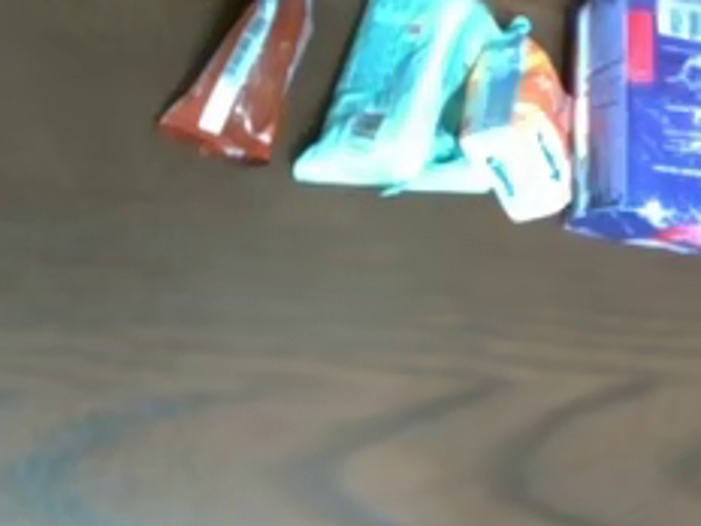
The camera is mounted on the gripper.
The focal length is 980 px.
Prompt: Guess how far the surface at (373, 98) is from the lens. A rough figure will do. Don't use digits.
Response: Seventeen inches.

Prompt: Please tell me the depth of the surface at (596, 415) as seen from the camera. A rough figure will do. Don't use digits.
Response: Nineteen inches.

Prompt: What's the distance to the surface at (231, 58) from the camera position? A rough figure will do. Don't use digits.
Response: Seventeen inches.

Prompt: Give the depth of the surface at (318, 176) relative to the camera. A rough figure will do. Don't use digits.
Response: Seventeen inches.

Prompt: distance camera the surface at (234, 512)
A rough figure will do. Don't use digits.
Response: Seventeen inches.

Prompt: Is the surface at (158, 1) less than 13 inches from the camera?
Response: No.

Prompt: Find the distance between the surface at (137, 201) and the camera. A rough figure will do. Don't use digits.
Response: Seventeen inches.

